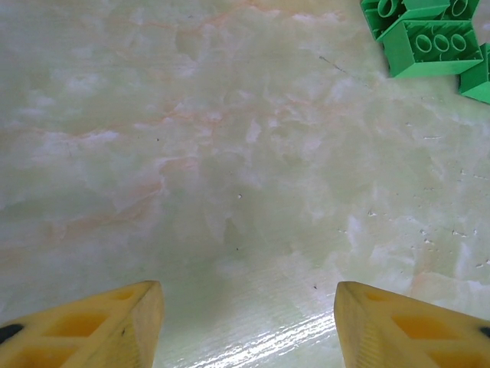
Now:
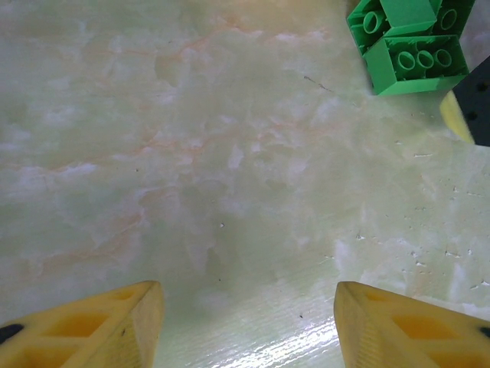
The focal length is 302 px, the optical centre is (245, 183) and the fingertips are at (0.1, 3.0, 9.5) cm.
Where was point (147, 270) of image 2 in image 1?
[167, 237]
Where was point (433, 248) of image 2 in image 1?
[441, 227]
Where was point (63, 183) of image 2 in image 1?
[86, 149]
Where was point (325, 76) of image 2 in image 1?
[340, 57]
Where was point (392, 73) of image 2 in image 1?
[410, 54]
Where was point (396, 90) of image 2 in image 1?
[411, 72]
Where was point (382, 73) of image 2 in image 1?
[399, 55]
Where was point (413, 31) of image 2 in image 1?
[427, 15]
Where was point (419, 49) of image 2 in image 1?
[436, 33]
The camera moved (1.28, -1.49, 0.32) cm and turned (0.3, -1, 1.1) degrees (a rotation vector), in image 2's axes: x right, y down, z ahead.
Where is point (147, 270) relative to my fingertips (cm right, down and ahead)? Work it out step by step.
In image 1: (167, 237)
Lens distortion: small
Without the rotation = (167, 237) rotated by (-0.3, 1, -1.1) degrees = (174, 240)
Disparity in y = 240 - 270 = -30 px
Pixels from centre = 240 - 183 = 57 px
Depth = (focal length * move down - pixels from centre * move ahead) / disparity = (302 * (-1.49) - 57 * 0.32) / (-30) = (-449.98 - 18.24) / (-30) = -468.22 / (-30) = 15.6 cm
Right of the camera = (x - centre x) * depth / focal length = (147 - 245) * 15.6 / 302 = -5.1 cm
Down from the camera = (y - centre y) * depth / focal length = (270 - 183) * 15.6 / 302 = 4.5 cm
Offset = (right, down, depth) - fingertips = (-5.1, 4.5, 15.6) - (0.1, 3.0, 9.5) = (-5.2, 1.5, 6.1) cm
Between the fingers? no
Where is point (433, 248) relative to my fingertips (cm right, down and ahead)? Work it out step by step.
In image 1: (441, 227)
Lens distortion: small
Without the rotation = (441, 227) rotated by (-0.3, 1, -1.1) degrees = (450, 225)
Disparity in y = 225 - 248 = -23 px
Pixels from centre = 225 - 183 = 42 px
Depth = (focal length * move down - pixels from centre * move ahead) / disparity = (302 * (-1.49) - 42 * 0.32) / (-23) = (-449.98 - 13.44) / (-23) = -463.42 / (-23) = 20.1 cm
Right of the camera ≈ 12.7 cm
Down from the camera ≈ 4.4 cm
Offset = (right, down, depth) - fingertips = (12.7, 4.4, 20.1) - (0.1, 3.0, 9.5) = (12.6, 1.4, 10.6) cm
Between the fingers? no
